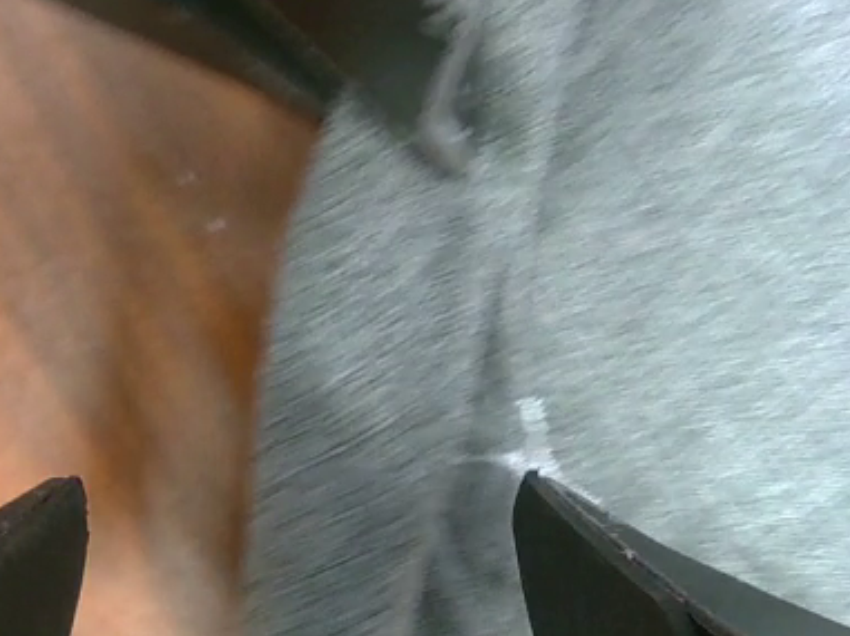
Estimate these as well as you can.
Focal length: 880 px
Q1. From the tips of the fingers, how far is it to the cloth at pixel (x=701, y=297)?
A1. 8.6 cm.

